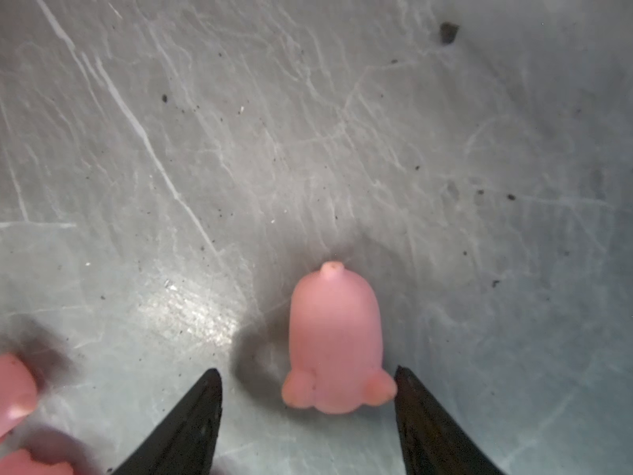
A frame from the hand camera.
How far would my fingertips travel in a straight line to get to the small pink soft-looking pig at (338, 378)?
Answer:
approx. 0.016 m
